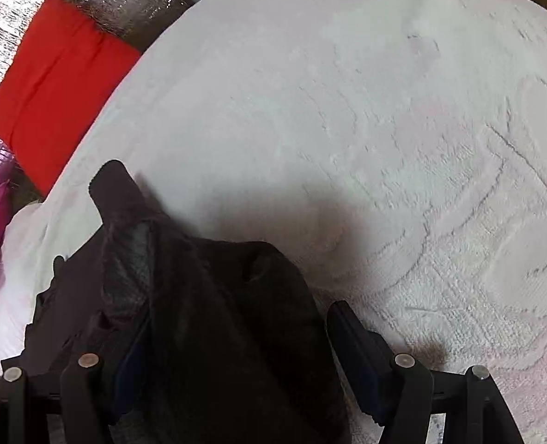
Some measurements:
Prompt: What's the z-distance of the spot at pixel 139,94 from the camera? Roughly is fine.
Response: Roughly 31cm

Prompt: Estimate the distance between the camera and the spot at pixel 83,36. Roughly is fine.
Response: Roughly 41cm

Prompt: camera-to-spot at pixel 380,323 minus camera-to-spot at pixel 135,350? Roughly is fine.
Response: Roughly 3cm

